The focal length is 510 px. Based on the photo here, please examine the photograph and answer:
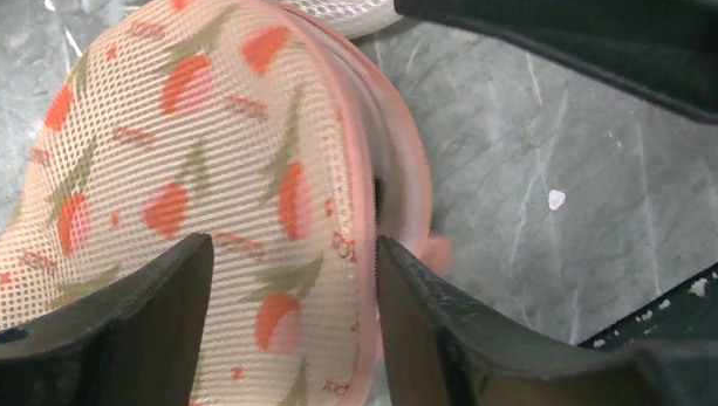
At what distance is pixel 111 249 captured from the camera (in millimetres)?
194

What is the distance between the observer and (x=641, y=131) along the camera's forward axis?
0.893 ft

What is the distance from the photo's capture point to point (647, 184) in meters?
0.274

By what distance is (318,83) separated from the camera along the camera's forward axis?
16.0 cm

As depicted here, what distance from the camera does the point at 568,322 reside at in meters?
0.275

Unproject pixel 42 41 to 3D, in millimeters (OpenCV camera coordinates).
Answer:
(-160, -82, 239)

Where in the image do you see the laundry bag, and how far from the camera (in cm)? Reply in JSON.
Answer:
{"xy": [192, 125], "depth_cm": 18.1}

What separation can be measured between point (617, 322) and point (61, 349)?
10.99 inches

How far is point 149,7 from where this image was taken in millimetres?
199

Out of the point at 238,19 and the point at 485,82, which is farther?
the point at 485,82

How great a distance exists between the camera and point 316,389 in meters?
0.156

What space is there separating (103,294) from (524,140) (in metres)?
0.224

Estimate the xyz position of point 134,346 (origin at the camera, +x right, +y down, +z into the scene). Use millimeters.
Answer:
(-38, 24, 82)

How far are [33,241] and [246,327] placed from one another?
0.117 metres

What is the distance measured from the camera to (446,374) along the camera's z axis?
73mm

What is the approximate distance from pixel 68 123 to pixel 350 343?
0.504 ft

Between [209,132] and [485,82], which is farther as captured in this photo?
[485,82]

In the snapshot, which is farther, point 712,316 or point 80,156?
point 712,316
